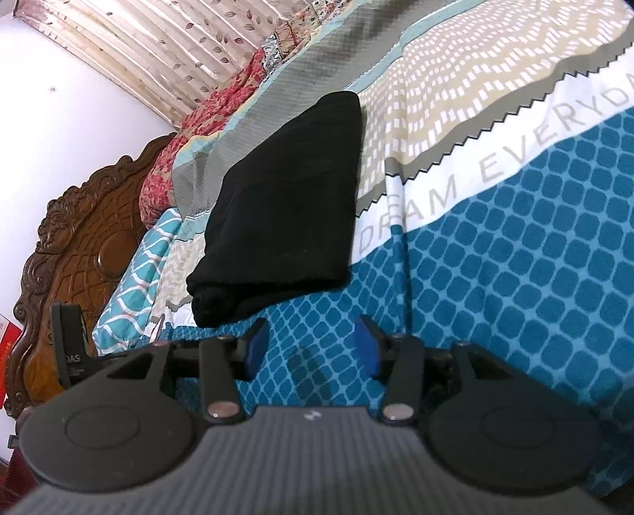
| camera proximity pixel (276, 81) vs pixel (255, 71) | Pixel (276, 81). |
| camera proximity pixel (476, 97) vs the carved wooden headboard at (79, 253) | Pixel (476, 97). |
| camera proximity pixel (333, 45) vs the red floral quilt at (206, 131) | Pixel (333, 45). |
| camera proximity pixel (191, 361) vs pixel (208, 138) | Pixel (191, 361). |
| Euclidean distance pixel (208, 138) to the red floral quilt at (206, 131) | 4.4 inches. |
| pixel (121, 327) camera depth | 28.9 inches. |
